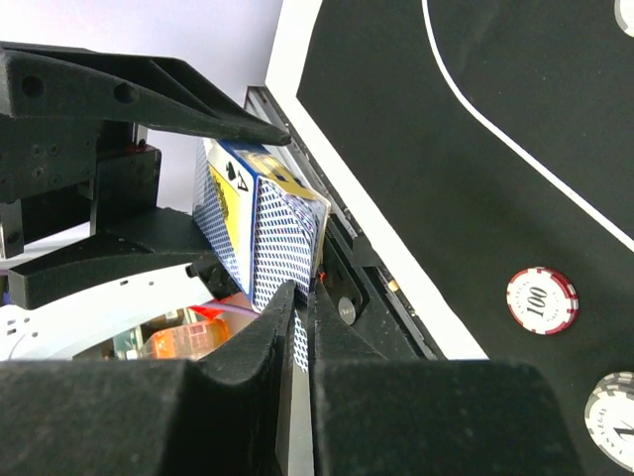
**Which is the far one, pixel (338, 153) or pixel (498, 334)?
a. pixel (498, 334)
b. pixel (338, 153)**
b. pixel (338, 153)

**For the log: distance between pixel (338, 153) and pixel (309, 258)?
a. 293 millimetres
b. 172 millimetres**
a. 293 millimetres

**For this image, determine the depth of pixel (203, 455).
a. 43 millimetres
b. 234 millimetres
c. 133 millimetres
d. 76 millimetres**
a. 43 millimetres

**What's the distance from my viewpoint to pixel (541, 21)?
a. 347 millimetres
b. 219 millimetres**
b. 219 millimetres

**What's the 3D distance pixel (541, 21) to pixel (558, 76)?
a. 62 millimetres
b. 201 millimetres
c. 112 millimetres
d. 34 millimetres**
d. 34 millimetres

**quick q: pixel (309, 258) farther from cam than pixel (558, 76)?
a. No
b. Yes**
a. No

